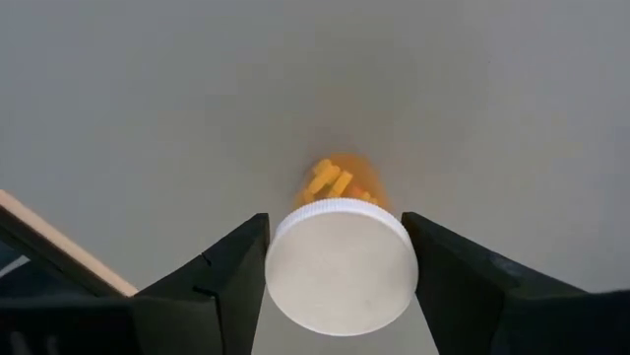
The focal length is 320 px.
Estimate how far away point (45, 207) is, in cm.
17.8
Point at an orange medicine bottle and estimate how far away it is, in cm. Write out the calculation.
Pixel: (343, 258)
Opposite edges: (267, 286), (397, 219)
Apparent size = sqrt((397 - 267)^2 + (286 - 219)^2) = 146 px
Physical size: about 4.2 cm
Distance = focal length * physical size / apparent size = 320 * 4.2 / 146 = 9.2 cm
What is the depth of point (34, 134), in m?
0.162
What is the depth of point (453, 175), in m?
0.152
